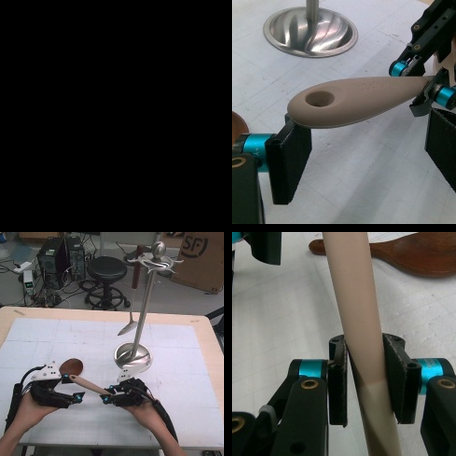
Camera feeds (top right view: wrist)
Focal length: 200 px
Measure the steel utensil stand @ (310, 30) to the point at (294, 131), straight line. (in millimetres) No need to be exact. 268
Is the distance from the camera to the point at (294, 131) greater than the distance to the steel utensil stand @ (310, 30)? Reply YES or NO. NO.
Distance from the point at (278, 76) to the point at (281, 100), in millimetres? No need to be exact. 41
